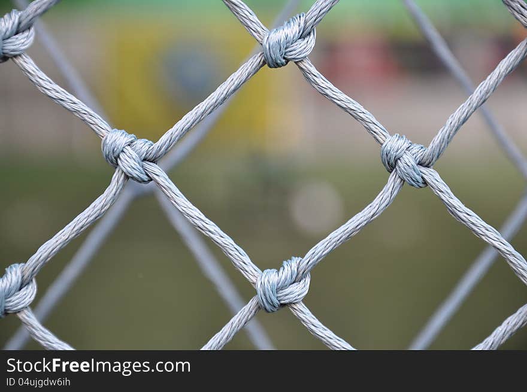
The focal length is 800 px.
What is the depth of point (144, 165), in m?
0.216
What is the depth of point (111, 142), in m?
0.214
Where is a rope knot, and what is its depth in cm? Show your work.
Position in the image: (281, 286)
Endpoints: (259, 302), (308, 273)
Span in pixels = √((308 - 259)² + (302 - 273)²) = 57 px
Real span ≈ 1.5 cm
Depth = focal length × real span / span in pixels = 800 × 1.5 / 57 = 21.1 cm
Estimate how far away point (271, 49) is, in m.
0.210
